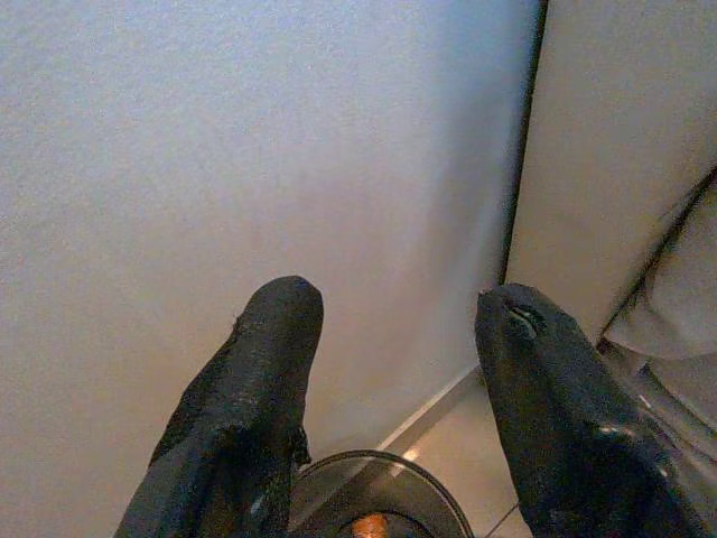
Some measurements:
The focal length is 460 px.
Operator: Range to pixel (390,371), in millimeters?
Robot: ~597 millimeters.
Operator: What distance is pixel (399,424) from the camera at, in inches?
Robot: ~29.6 inches.
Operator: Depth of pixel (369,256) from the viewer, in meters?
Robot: ~0.427 meters.
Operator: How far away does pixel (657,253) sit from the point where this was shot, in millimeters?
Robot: ~429 millimeters.
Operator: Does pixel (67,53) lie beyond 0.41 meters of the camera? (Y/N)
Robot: N.
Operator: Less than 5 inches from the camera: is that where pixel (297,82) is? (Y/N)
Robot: N.
